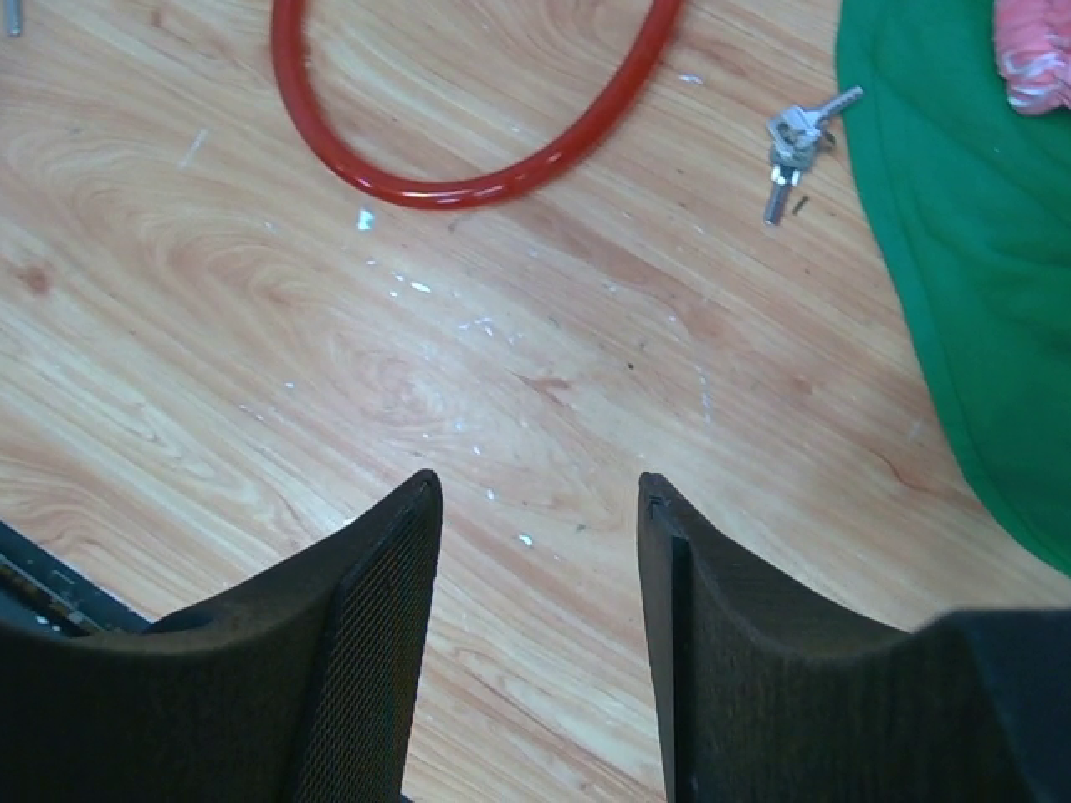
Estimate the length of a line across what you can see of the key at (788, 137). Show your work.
True span ≈ 2.5 cm
Opposite edges: (769, 125), (816, 157)
Span in pixels = √((816 − 769)² + (157 − 125)²) = 57 px
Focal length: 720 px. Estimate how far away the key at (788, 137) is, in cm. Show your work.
Distance = focal length × true span ÷ span in pixels = 720 × 2.5 ÷ 57 = 31.6 cm
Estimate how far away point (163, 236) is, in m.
0.347
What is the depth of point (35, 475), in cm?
35.8
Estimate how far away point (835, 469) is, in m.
0.314
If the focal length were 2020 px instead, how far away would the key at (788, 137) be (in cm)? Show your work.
Distance = focal length × true span ÷ span in pixels = 2020 × 2.5 ÷ 57 = 88.6 cm
